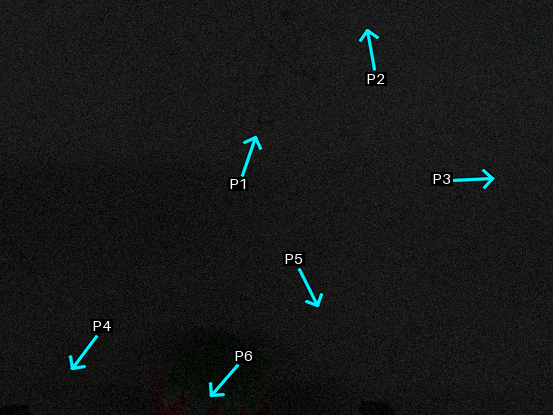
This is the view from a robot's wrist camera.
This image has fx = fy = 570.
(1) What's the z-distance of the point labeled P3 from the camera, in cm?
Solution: 16.1 cm from the camera.
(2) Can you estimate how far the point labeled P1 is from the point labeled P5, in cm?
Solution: It's about 5.1 cm.
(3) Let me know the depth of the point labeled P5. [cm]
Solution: I'd estimate 16.3 cm.
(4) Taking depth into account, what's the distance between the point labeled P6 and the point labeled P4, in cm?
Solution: ~4.6 cm
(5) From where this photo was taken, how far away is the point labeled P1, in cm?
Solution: The point labeled P1 sits about 15.7 cm away.
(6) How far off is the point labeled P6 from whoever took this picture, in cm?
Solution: Maybe 14.6 cm.
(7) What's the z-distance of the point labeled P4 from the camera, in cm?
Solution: Approximately 16.3 cm.
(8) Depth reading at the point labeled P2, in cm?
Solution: Roughly 15.5 cm from the viewpoint.
